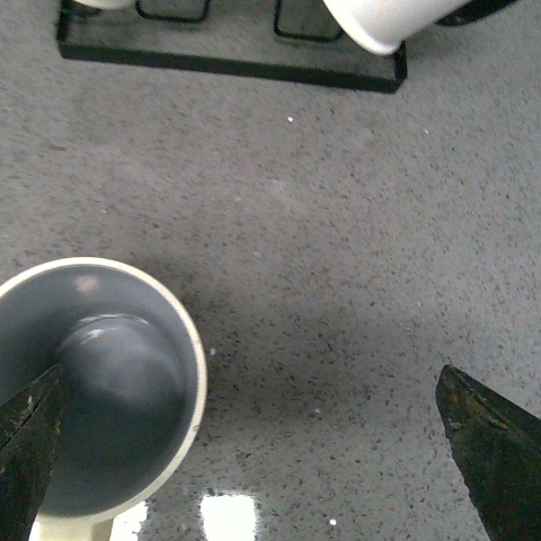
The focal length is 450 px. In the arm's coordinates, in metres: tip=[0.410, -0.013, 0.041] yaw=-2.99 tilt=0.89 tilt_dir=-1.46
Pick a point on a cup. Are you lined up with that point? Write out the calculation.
Cup: at (97, 316)
Going straight down, the gripper lands at: (204, 415)
Offset right in the picture: about -0.057 m
Offset up in the picture: about 0.045 m
Picture right, in the arm's axes = (cos(yaw), sin(yaw)) = (cos(-2.99), sin(-2.99)) = (-0.989, -0.151)
Picture up, in the arm's axes = (-sin(yaw), cos(yaw)) = (0.151, -0.989)
Move = offset right * picture right + offset up * picture up = -0.057 * (-0.989, -0.151) + 0.045 * (0.151, -0.989) = (0.063, -0.036) m
Target = tip + move = (0.410, -0.013) + (0.063, -0.036) = (0.473, -0.049) m
Distance to move = sqrt(0.063^2 + (-0.036)^2) = 0.073 m
Lined up (within 0.02 m)? 0.073 >= 0.02, so no
